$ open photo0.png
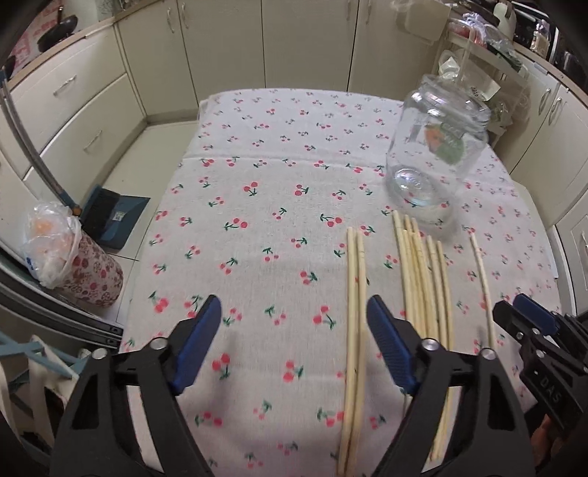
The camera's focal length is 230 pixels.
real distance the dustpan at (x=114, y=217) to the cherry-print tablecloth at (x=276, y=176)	75.4 cm.
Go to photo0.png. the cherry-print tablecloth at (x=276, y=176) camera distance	21.6 cm.
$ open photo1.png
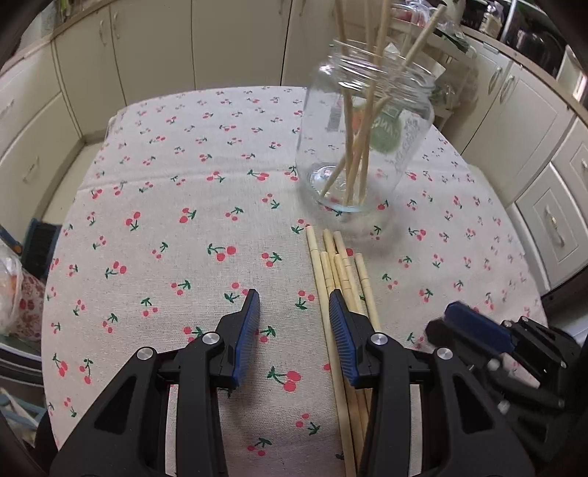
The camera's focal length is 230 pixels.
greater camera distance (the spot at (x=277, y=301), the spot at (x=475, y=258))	The spot at (x=475, y=258).
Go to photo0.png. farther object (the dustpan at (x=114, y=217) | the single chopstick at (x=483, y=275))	The dustpan.
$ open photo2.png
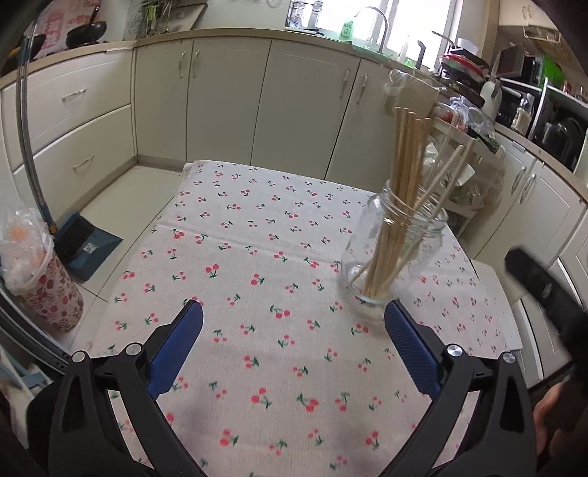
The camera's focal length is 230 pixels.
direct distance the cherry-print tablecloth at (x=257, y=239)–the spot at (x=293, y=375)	16.0 cm.
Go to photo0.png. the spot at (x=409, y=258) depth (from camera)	17.2 cm.
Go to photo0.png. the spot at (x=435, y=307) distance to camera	15.1 cm.
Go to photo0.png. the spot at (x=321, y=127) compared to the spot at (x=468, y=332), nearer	The spot at (x=468, y=332).
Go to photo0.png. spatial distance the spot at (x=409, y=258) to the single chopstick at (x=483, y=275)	9.0 cm.
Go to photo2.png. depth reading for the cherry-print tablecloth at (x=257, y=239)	26.7 cm.
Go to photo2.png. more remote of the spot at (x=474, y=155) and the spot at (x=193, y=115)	The spot at (x=193, y=115).
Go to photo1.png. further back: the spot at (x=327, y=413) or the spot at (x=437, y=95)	The spot at (x=437, y=95).
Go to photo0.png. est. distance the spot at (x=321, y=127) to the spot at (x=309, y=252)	18.0 cm.
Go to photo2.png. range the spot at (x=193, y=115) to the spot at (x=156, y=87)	28.9 cm.
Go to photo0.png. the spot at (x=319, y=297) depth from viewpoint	15.6 cm.
